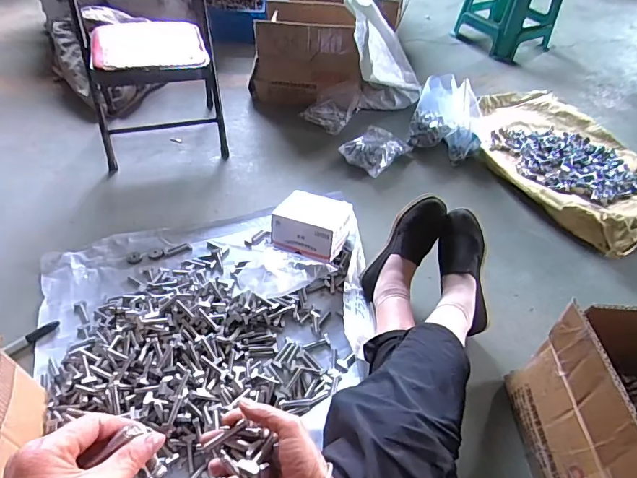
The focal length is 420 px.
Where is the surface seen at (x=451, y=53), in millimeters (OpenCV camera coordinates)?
(569, -799, 1786)

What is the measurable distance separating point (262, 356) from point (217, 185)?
549mm

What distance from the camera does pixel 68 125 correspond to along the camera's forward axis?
4.175 feet

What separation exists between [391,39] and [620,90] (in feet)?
3.09

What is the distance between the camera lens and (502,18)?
172.7cm

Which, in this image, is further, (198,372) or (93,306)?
(93,306)

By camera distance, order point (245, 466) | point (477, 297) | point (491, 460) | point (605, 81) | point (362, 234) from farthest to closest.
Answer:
point (605, 81) > point (362, 234) > point (477, 297) > point (491, 460) > point (245, 466)

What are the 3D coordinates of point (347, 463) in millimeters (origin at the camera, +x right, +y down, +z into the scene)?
(28, 215, 399)

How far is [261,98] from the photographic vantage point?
1427mm

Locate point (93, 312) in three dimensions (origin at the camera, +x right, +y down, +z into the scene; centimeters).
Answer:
(-45.2, 14.7, 83.6)

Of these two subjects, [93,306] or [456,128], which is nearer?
[93,306]

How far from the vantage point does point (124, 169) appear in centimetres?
115.2

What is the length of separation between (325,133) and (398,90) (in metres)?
0.32

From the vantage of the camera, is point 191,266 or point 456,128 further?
point 456,128

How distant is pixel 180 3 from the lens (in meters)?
1.64

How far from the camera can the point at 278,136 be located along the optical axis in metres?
1.32

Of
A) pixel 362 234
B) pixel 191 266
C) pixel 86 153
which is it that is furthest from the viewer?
pixel 86 153

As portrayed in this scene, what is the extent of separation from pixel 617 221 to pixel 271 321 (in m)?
0.85

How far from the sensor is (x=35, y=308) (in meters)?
0.84

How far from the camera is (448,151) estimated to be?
1279mm

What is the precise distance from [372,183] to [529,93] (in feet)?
2.61

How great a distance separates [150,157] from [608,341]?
1.18m

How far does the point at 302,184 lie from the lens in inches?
45.94
